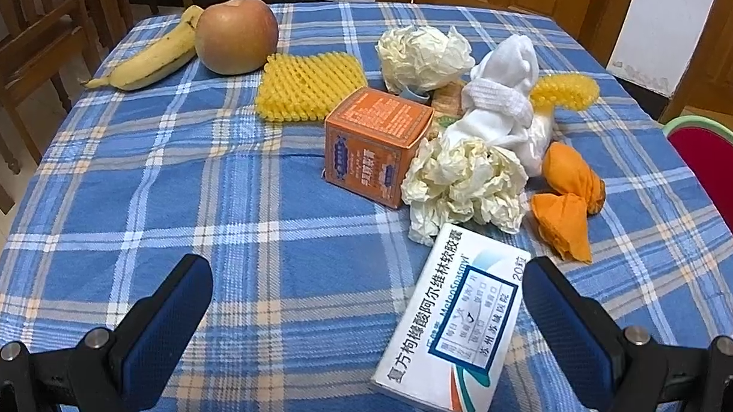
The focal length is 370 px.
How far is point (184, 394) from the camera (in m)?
0.122
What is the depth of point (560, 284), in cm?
8.5
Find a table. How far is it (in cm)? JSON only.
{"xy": [231, 211], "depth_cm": 19.9}
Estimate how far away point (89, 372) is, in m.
0.048
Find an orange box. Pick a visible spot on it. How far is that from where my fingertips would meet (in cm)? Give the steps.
Where the fingertips would meet: at (369, 248), depth: about 13.1 cm
Orange box: at (375, 145), depth: about 18.4 cm
Forward = object depth - fingertip depth = 18.4 - 13.1 = 5.3 cm
Right of the fingertips: about 0.3 cm
Down from the fingertips: about -3.8 cm
Straight-line distance = sqrt(forward^2 + right^2 + down^2) = sqrt(5.3^2 + 0.3^2 + (-3.8)^2) = 6.5 cm
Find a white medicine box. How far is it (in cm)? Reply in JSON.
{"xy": [453, 331], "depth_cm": 14.0}
